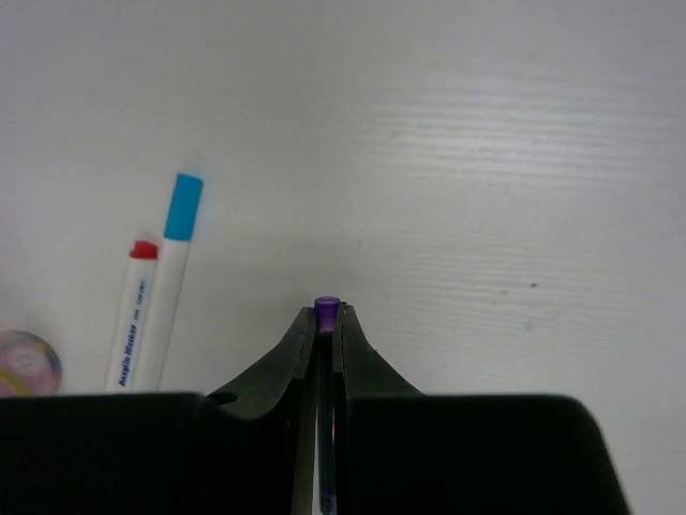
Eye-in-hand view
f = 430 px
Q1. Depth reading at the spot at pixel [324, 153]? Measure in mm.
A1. 191 millimeters

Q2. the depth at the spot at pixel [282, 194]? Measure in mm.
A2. 195 millimeters

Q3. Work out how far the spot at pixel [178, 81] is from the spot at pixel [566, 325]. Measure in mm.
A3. 209 millimeters

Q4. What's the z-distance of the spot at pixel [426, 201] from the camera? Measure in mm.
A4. 190 millimeters

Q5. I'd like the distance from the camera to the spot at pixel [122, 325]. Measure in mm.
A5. 208 millimeters

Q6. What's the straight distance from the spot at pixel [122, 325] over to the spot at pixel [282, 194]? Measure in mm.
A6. 103 millimeters

